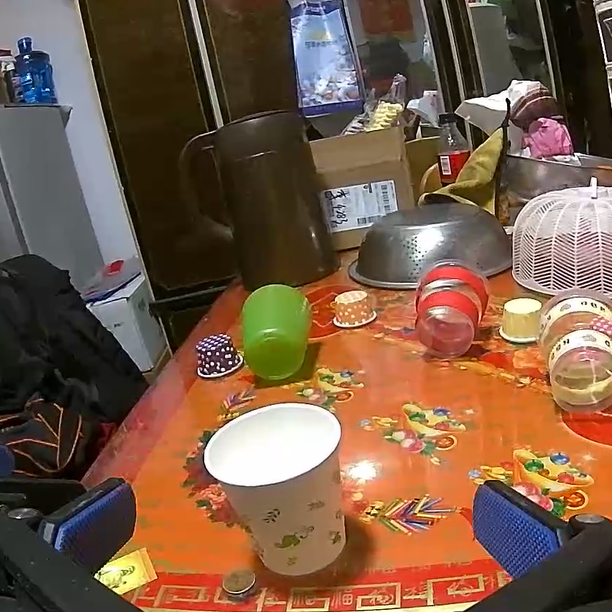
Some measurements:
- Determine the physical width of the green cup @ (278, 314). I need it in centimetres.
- 6.2 centimetres.
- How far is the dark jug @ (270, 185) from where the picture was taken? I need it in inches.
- 28.5 inches.
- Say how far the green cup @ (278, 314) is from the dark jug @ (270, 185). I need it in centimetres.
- 30.5 centimetres.
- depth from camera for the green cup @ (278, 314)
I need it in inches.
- 19.6 inches.
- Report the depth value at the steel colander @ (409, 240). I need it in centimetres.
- 67.8 centimetres.
